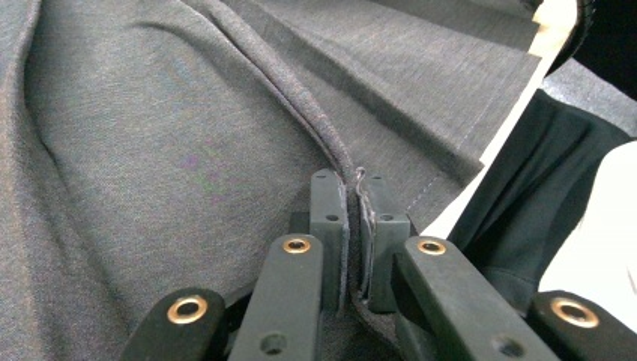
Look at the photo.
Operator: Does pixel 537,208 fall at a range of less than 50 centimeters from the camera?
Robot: yes
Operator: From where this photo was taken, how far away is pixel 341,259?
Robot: ~8.5 centimeters
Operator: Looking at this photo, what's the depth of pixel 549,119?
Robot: ~27.8 centimeters
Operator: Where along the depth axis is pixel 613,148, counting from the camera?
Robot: ~26.3 centimeters
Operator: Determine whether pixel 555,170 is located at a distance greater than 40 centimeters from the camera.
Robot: no
